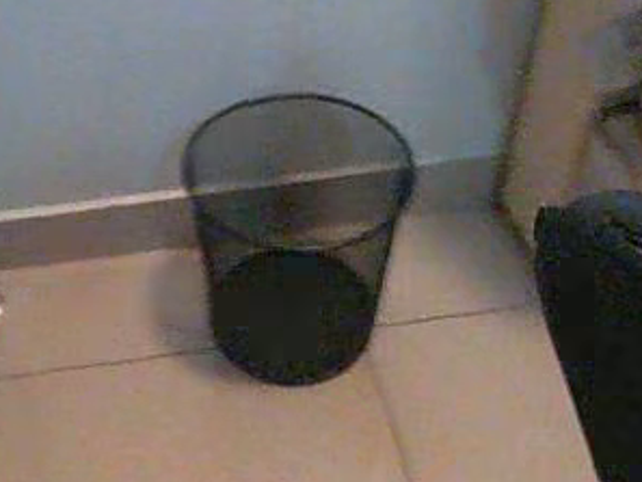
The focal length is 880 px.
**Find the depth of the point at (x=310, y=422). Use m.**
about 1.006 meters

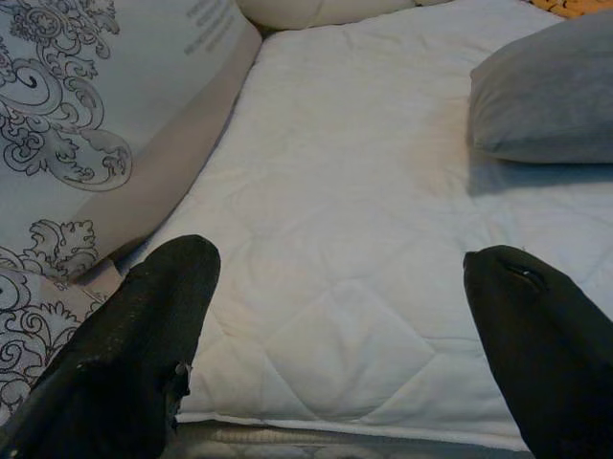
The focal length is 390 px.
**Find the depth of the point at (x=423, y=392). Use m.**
about 0.334 meters

